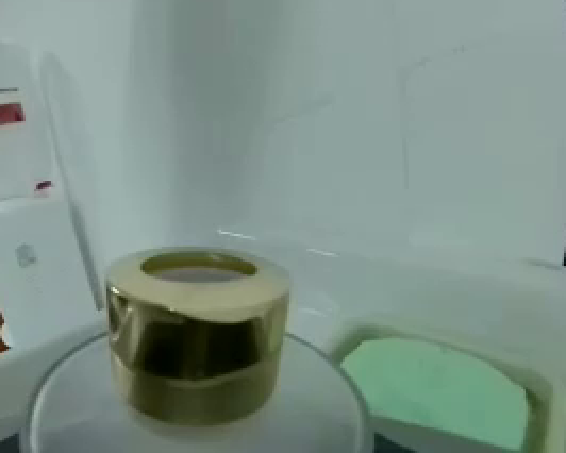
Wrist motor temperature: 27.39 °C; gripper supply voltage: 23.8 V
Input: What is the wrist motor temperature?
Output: The wrist motor temperature is 27.39 °C.
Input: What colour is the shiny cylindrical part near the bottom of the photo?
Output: The shiny cylindrical part is gold.
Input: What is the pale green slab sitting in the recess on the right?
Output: Looks like a bar of soap
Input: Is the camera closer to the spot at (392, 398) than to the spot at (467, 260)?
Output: yes
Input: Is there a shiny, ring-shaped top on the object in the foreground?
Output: Yes, there is.
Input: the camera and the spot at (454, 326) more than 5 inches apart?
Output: yes
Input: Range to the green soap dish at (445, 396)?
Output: About 4.9 inches.
